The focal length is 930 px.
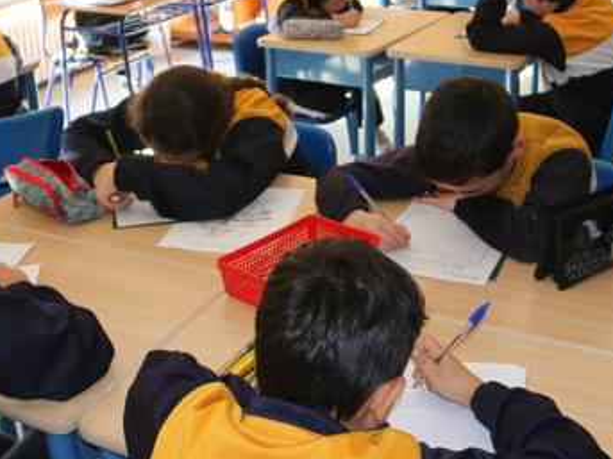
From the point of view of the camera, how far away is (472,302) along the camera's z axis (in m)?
1.77

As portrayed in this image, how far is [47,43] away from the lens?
5.29 meters

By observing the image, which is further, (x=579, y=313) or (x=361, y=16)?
(x=361, y=16)

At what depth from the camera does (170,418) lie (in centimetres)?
107

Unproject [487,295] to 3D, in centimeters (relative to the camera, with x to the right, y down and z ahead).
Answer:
(34, 12, 180)

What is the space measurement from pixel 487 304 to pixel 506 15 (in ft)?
8.01

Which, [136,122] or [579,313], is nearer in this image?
[579,313]

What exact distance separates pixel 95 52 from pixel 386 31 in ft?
6.26

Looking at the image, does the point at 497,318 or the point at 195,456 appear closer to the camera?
the point at 195,456

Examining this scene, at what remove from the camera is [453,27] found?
4.07 metres

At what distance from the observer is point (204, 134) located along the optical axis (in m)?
2.16

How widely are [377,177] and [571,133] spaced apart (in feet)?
1.41

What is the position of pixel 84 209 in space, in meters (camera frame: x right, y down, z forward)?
(-0.53, -0.05, 2.17)

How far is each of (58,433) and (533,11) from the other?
2.80m

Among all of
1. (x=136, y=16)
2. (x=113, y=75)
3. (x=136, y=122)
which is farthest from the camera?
(x=113, y=75)

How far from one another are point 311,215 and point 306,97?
85.9 inches

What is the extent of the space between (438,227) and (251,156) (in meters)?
0.48

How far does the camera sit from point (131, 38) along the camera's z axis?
5.33 meters

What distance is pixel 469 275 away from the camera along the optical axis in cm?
186

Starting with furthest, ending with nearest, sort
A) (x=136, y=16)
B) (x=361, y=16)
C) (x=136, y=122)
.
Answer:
(x=136, y=16) > (x=361, y=16) > (x=136, y=122)

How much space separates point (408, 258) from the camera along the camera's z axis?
6.34 feet

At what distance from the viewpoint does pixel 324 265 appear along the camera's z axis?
1061 millimetres

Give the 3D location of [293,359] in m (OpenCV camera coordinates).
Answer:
(-0.01, 0.14, 1.03)
